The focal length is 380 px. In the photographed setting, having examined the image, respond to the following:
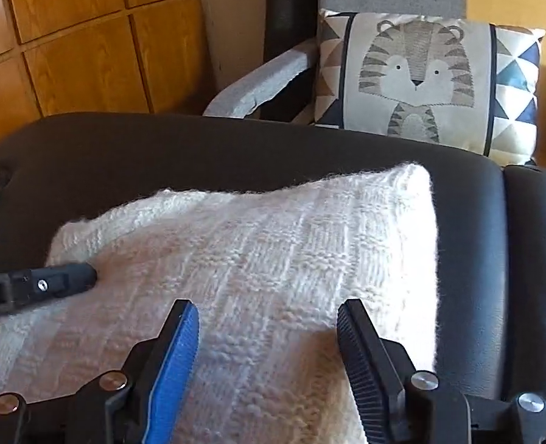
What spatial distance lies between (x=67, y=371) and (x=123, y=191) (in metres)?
0.27

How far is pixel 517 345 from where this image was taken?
0.19 meters

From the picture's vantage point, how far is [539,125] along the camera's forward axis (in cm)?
65.6

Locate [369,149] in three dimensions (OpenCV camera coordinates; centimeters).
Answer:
(10.4, -7.7, 38.7)

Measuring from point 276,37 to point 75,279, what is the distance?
0.94 meters

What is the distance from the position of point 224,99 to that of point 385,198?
0.47 m

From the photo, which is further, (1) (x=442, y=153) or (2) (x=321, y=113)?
(2) (x=321, y=113)

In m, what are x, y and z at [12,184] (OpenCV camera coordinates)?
(-0.357, -0.050, 0.422)

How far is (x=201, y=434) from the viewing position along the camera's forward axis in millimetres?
100

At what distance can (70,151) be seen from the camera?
1.555 feet

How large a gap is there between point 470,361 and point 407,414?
0.484 feet

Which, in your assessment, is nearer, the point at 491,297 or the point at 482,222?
the point at 491,297

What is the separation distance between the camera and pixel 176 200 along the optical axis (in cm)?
22.0

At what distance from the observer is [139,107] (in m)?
1.06

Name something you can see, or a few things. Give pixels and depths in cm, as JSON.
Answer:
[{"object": "folded white sweater", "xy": [246, 293], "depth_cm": 14.3}]

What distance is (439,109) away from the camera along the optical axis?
678 millimetres

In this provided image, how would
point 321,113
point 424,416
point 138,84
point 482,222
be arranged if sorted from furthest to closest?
point 138,84
point 321,113
point 482,222
point 424,416

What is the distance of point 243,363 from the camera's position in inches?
4.62
